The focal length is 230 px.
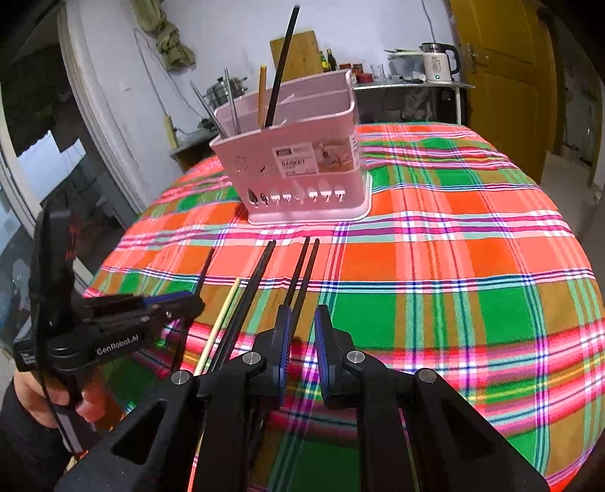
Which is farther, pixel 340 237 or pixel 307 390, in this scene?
pixel 340 237

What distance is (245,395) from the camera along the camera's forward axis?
0.201 ft

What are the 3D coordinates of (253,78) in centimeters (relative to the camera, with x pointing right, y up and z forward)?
(-33.8, 124.3, 127.4)

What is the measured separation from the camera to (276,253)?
224 mm

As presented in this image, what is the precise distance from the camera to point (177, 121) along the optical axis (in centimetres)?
125.3

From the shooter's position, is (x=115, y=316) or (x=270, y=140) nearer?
(x=115, y=316)

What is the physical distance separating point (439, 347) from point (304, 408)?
9.2 cm

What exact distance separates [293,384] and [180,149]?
60.21 inches

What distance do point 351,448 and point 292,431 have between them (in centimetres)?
3.8

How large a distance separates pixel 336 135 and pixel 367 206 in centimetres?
8.9

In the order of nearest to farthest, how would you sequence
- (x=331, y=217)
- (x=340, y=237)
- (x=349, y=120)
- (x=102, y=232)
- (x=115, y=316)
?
1. (x=115, y=316)
2. (x=349, y=120)
3. (x=340, y=237)
4. (x=331, y=217)
5. (x=102, y=232)

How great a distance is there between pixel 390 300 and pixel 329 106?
18.1 cm

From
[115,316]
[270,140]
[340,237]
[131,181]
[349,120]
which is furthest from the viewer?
[131,181]

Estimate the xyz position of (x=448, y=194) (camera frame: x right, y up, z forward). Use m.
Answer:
(0.162, 0.066, 0.213)

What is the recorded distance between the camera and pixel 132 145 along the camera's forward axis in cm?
96.9

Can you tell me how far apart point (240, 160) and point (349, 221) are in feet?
0.413

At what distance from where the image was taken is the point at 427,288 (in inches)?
5.96

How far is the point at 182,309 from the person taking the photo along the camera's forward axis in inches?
6.99

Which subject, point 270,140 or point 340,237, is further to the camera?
point 340,237

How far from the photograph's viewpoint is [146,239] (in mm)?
343

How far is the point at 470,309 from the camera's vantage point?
12.7 centimetres

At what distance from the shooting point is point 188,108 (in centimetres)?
132.3

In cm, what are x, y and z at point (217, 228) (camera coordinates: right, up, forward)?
(-10.8, 3.3, 28.7)
